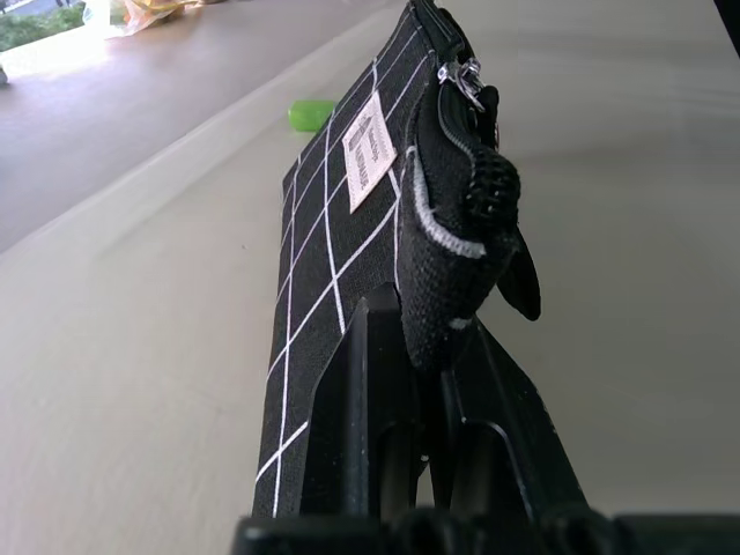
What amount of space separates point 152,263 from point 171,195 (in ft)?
0.202

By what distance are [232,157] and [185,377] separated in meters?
0.168

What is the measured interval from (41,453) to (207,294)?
8.8 cm

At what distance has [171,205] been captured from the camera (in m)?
0.267

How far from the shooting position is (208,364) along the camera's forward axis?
0.615 feet

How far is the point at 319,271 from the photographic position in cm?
15.8

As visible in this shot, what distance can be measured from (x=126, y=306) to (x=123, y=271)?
26 millimetres

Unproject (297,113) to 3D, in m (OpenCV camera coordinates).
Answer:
(-0.048, -0.111, 0.303)

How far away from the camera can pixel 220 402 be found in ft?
0.576

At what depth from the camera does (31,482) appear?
0.159 m

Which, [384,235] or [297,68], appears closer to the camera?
[384,235]

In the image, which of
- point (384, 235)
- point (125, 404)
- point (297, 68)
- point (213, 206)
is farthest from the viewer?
point (297, 68)

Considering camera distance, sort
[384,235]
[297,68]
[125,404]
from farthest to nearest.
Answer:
[297,68], [125,404], [384,235]

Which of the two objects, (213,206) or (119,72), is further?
(119,72)

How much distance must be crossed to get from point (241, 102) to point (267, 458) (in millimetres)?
297

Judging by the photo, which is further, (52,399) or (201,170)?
(201,170)

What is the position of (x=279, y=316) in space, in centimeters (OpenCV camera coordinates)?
(-3.4, 1.4, 17.2)

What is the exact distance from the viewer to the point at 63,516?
0.492ft

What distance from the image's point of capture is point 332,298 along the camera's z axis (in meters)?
0.141

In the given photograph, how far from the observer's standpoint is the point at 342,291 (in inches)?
5.38

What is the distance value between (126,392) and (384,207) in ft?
0.420

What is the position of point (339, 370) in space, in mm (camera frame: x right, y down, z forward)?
(-5, 14, 68)

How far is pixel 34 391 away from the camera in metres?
0.183
